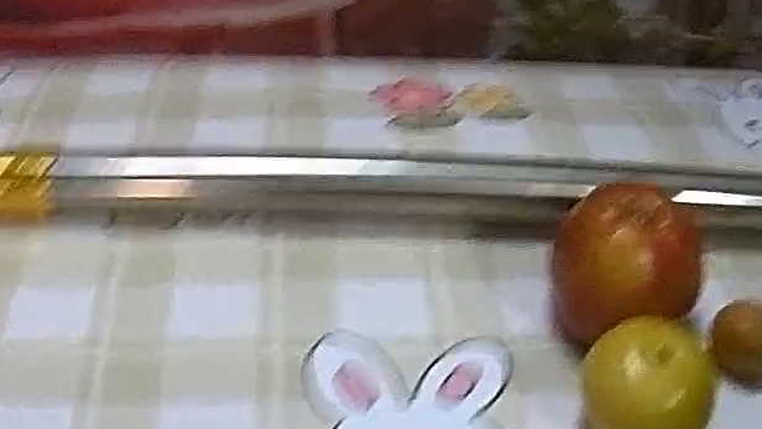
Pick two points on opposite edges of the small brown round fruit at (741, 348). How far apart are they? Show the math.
Physical size ≈ 3.1 cm
Edge pixels: (734, 380), (753, 301)
Size in the image = √((753 − 734)² + (380 − 301)²) = 81 px
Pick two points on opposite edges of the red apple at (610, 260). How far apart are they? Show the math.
Physical size ≈ 5.8 cm
Edge pixels: (551, 278), (699, 234)
Size in the image = √((699 − 551)² + (278 − 234)²) = 154 px
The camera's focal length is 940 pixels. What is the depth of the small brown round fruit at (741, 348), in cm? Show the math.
Distance = focal length × physical size / size in the image = 940 × 3.1 / 81 = 36.0 cm
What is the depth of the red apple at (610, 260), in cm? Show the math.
Distance = focal length × physical size / size in the image = 940 × 5.8 / 154 = 35.4 cm
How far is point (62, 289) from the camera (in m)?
0.346
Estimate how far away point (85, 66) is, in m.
0.484
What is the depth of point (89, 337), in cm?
33.1
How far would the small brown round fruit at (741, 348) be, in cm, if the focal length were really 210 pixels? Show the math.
Distance = focal length × physical size / size in the image = 210 × 3.1 / 81 = 8.0 cm
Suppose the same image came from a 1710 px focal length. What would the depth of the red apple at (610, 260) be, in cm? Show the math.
Distance = focal length × physical size / size in the image = 1710 × 5.8 / 154 = 64.4 cm
